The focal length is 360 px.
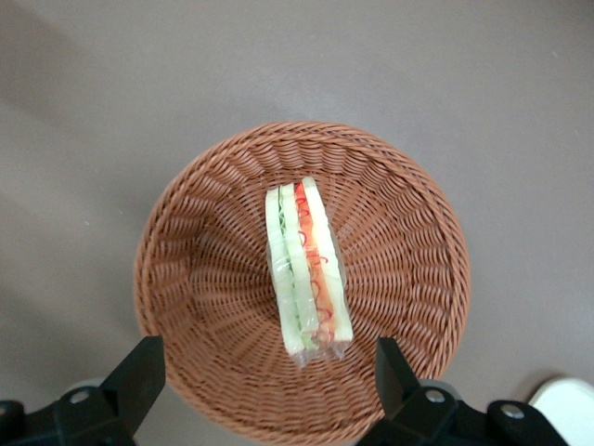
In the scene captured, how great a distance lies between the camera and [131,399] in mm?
119

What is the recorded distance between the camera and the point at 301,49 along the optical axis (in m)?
0.338

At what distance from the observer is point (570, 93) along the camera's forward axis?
0.348 meters

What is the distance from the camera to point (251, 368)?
1.180 ft

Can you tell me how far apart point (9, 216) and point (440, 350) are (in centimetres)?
42.5

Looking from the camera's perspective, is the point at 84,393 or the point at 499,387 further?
the point at 499,387

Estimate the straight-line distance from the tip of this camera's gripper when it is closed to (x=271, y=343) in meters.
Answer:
0.200

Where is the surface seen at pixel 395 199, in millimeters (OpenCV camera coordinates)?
(87, -26, 327)

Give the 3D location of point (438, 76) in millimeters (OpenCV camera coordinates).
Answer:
(133, -145, 343)

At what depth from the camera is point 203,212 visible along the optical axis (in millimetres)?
336

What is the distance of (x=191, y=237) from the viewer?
1.112 feet

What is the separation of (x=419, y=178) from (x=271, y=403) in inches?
9.86

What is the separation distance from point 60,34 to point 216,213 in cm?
21.8

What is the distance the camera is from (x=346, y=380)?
0.358 metres

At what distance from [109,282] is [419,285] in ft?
1.005

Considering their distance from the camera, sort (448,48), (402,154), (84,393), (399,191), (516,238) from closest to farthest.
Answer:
(84,393) → (402,154) → (399,191) → (448,48) → (516,238)

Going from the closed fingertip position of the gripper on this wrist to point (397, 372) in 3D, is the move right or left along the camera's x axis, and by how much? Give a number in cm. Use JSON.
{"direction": "right", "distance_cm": 4.5}

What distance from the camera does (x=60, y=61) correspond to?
13.17 inches

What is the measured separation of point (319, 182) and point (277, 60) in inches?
4.79

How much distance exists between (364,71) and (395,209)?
0.443ft

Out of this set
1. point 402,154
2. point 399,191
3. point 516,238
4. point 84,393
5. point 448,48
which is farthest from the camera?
point 516,238

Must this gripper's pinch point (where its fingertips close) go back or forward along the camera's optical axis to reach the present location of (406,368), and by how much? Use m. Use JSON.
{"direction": "back", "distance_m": 0.043}

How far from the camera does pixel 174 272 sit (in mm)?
335

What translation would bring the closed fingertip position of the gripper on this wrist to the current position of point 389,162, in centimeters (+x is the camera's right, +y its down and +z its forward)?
(8.5, -10.6, 12.8)

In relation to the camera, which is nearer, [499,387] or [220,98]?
[220,98]

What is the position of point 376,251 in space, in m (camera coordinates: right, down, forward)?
(0.073, 0.022, 0.345)
